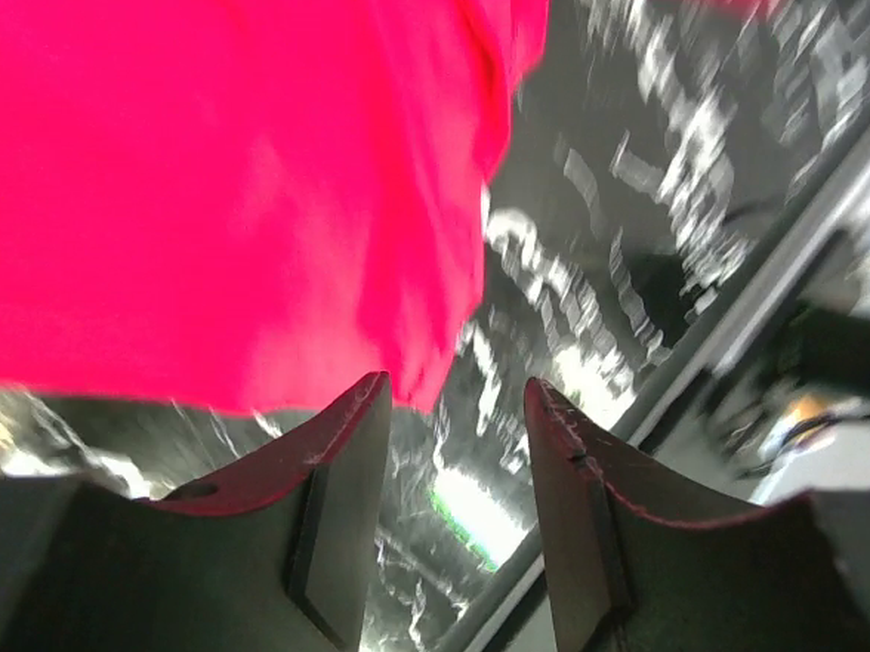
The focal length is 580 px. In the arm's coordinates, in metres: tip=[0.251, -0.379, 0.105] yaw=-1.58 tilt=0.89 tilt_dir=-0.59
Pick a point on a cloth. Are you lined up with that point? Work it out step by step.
Cloth: at (244, 153)
Spot straight below the gripper: (329, 338)
Offset right in the picture: about -0.030 m
Offset up in the picture: about 0.067 m
Picture right, in the arm's axes = (cos(yaw), sin(yaw)) = (cos(-1.58), sin(-1.58)) = (-0.009, -1.000)
Picture up, in the arm's axes = (-sin(yaw), cos(yaw)) = (1.000, -0.009)
Move = offset right * picture right + offset up * picture up = -0.030 * (-0.009, -1.000) + 0.067 * (1.000, -0.009) = (0.067, 0.029) m
Target = tip + move = (0.251, -0.379) + (0.067, 0.029) = (0.318, -0.350) m
Length of the move = sqrt(0.067^2 + 0.029^2) = 0.073 m
Lined up (within 0.02 m)? 0.073 >= 0.02, so no
